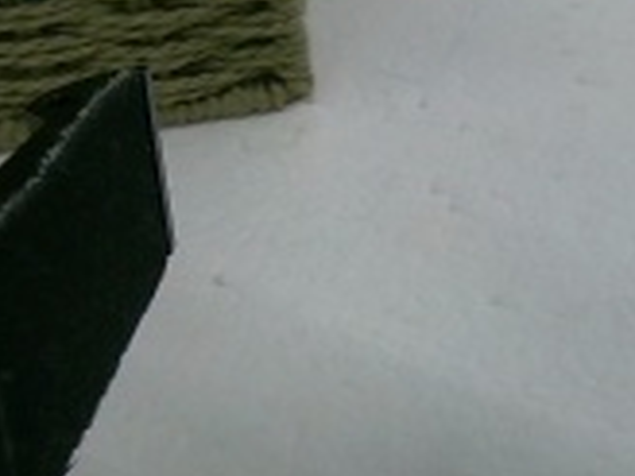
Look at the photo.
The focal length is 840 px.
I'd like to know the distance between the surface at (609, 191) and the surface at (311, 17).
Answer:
about 0.098 m
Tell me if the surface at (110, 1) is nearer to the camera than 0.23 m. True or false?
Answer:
true
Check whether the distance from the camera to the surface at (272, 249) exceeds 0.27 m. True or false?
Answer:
false
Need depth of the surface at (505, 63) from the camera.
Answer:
about 0.204 m
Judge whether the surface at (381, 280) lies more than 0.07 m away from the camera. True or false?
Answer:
true
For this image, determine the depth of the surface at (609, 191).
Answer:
about 0.171 m
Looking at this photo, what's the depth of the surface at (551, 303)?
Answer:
about 0.155 m
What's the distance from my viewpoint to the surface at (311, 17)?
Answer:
about 0.227 m
